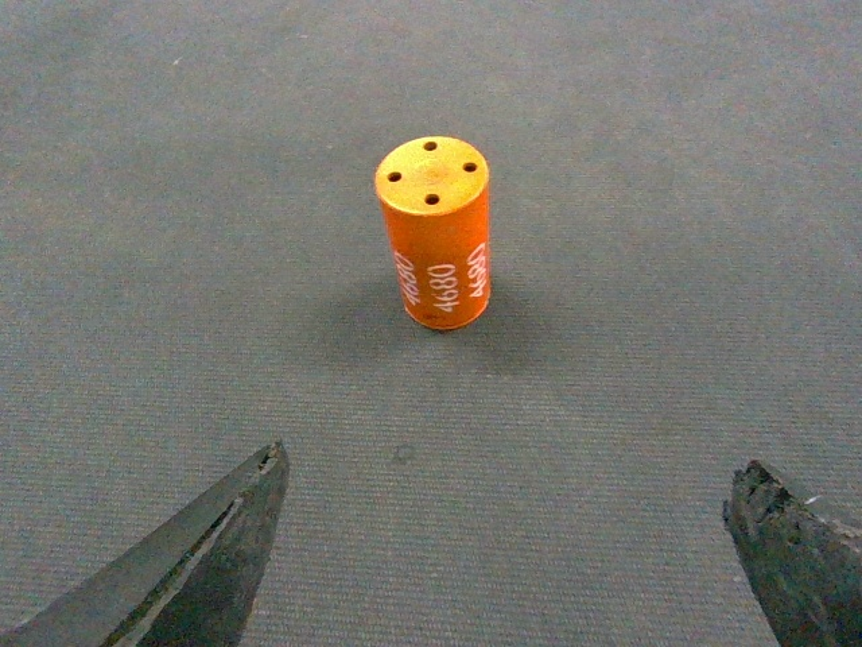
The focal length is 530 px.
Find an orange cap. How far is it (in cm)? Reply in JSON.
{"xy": [433, 181], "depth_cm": 20.3}
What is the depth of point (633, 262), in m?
0.271
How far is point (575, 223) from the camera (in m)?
0.289
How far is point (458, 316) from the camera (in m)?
0.249
